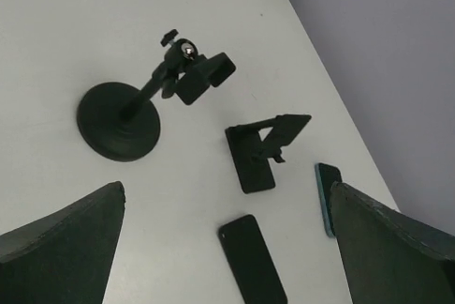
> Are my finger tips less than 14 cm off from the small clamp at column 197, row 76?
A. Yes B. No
B.
